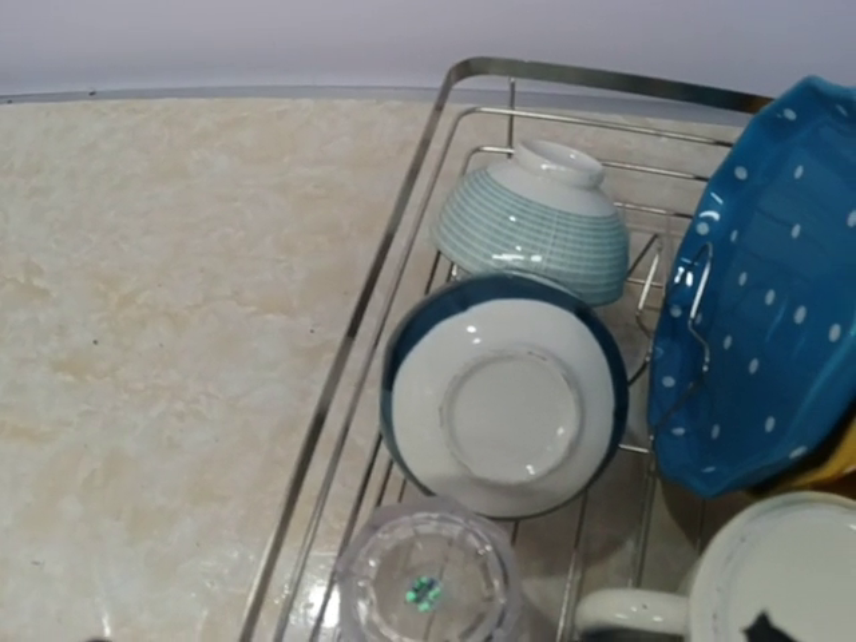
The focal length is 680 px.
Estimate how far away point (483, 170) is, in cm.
34.9
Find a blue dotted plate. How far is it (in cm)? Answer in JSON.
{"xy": [776, 308], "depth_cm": 28.3}
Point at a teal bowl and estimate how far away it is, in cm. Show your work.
Pixel: (535, 228)
Edge pixels: (450, 192), (629, 238)
Size in pixels = sqrt((629 - 450)^2 + (238 - 192)^2) = 185 px
True size ≈ 9.6 cm
Distance from the camera = focal length * true size / size in pixels = 680 * 9.6 / 185 = 35.3 cm
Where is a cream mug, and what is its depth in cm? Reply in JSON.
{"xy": [763, 575], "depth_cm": 22.1}
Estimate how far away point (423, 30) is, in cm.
52.7
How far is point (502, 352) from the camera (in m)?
0.264
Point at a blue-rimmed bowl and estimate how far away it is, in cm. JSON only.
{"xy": [502, 395], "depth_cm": 26.4}
